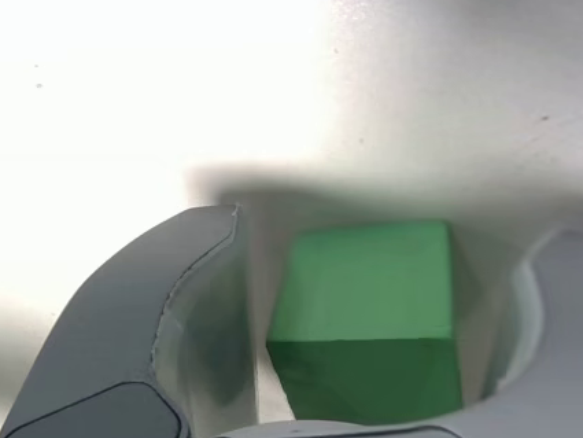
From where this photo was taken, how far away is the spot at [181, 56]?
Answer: roughly 4.9 in
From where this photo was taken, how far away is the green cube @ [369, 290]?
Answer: roughly 4.7 in
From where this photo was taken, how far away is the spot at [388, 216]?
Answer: roughly 5.5 in
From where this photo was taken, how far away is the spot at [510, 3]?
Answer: roughly 4.3 in
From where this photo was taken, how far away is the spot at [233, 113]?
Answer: roughly 5.2 in
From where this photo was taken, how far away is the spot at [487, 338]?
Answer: roughly 6.2 in
